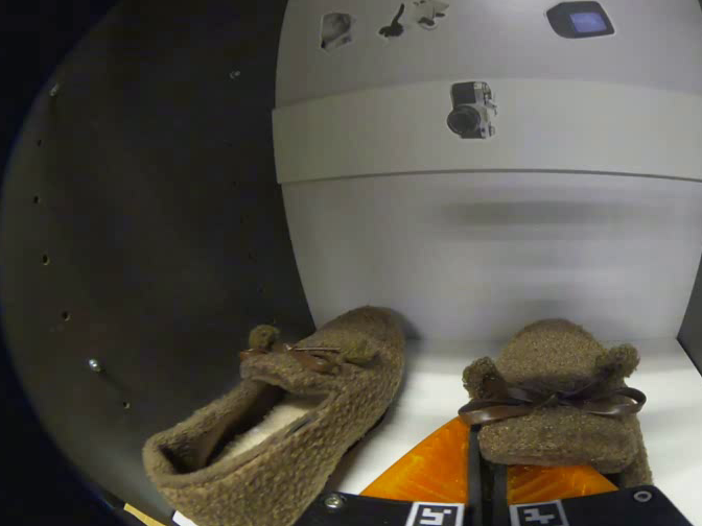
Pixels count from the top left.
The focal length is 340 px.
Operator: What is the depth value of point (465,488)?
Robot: It's 7.4 centimeters away.
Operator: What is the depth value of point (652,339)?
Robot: It's 19.1 centimeters away.
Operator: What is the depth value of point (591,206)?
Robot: It's 17.8 centimeters away.
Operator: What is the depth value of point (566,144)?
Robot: It's 17.2 centimeters away.
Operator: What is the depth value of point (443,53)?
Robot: It's 18.6 centimeters away.
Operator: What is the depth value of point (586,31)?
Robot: It's 13.5 centimeters away.
